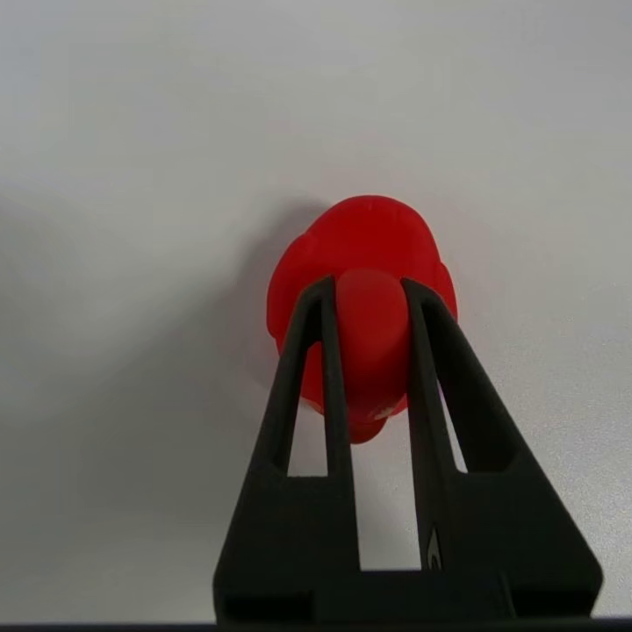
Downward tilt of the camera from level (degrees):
80
